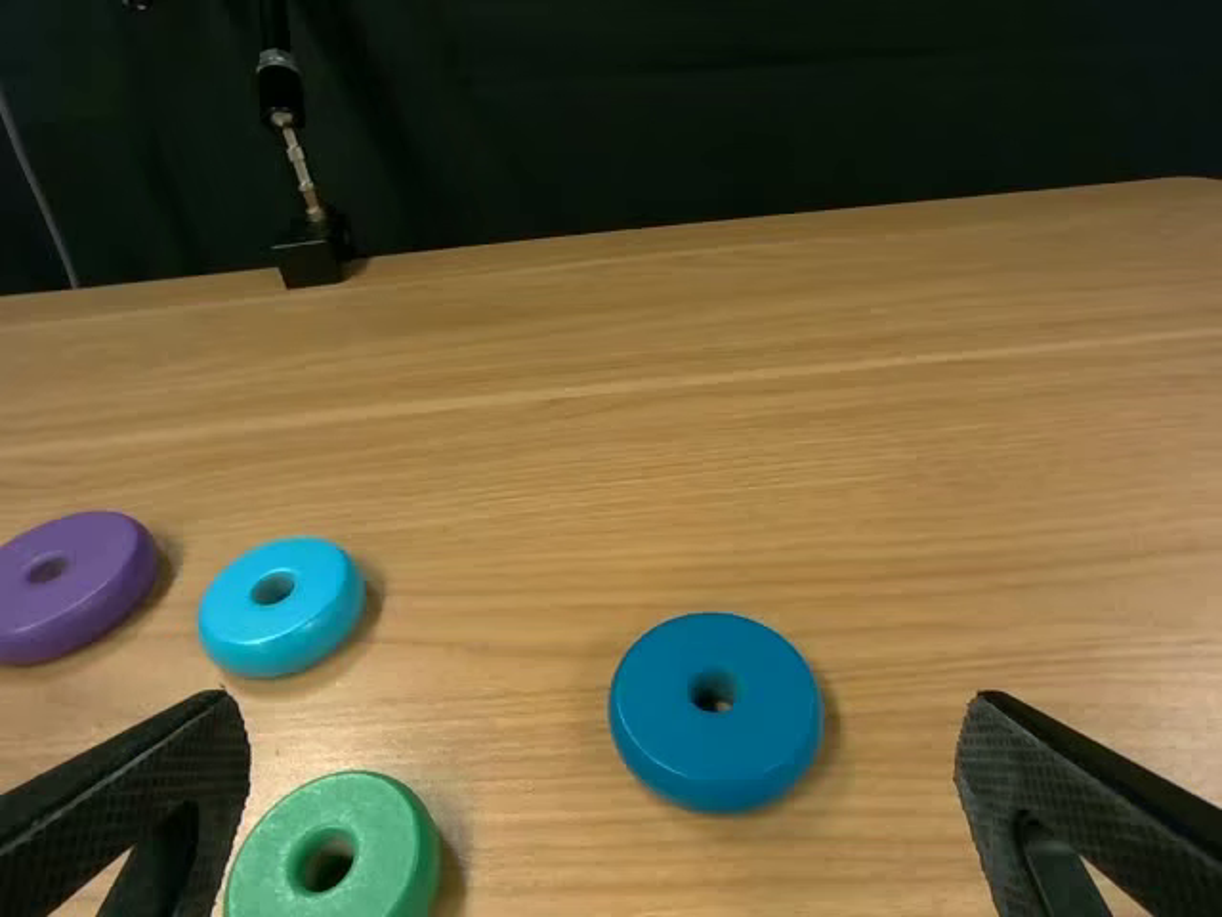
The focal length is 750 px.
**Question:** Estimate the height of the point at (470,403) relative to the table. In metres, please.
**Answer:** 0.000 meters

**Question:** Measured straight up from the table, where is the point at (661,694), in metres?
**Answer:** 0.020 meters

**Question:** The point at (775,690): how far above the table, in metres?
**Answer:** 0.020 meters

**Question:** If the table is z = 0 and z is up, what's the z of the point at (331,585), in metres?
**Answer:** 0.021 meters

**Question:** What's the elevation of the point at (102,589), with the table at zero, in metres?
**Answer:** 0.018 meters

